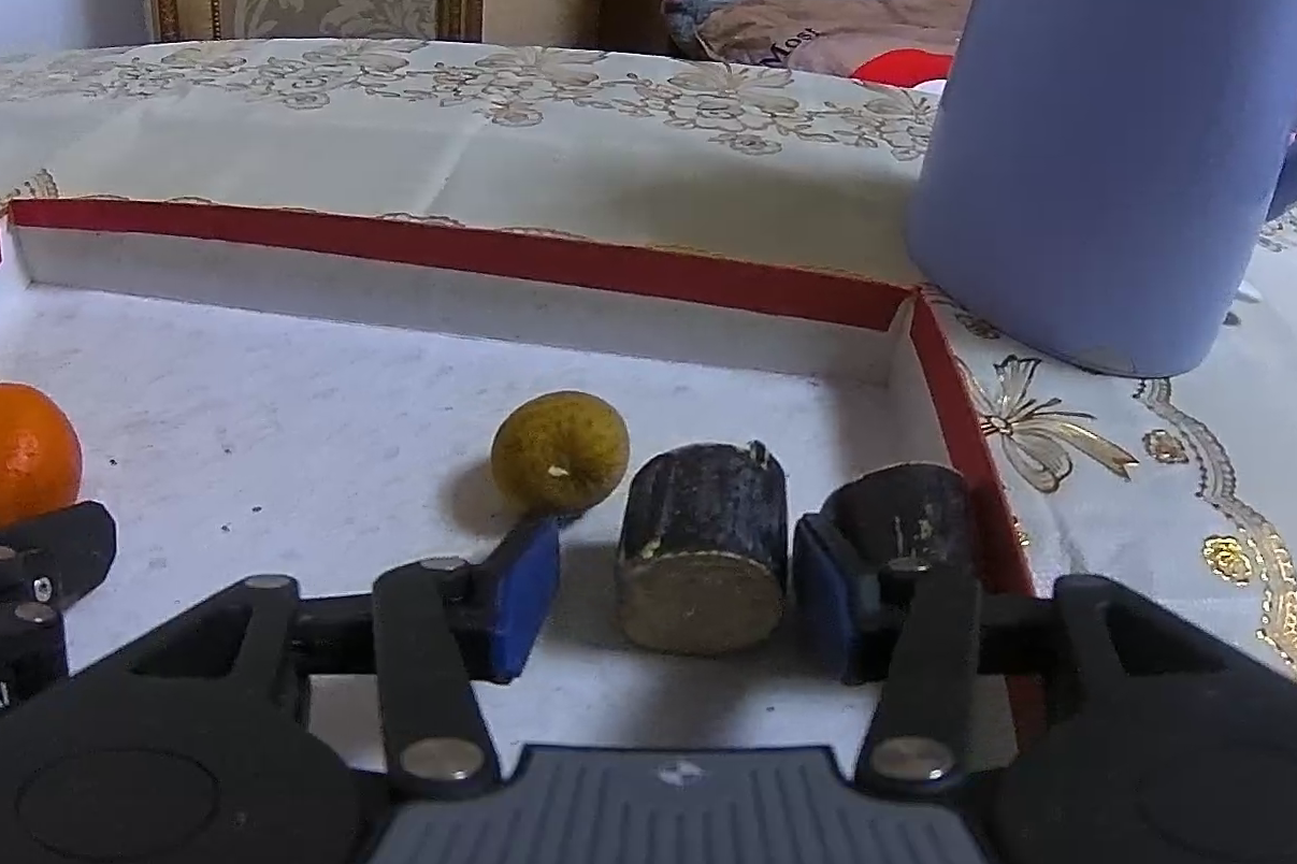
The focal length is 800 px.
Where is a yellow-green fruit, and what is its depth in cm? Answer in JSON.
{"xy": [560, 451], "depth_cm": 16.9}
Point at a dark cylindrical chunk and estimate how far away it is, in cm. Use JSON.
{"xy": [705, 550], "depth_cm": 13.9}
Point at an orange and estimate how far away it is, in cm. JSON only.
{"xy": [3, 455], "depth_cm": 13.4}
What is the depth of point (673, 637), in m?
0.150
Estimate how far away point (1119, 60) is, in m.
0.226
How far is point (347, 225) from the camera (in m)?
0.221
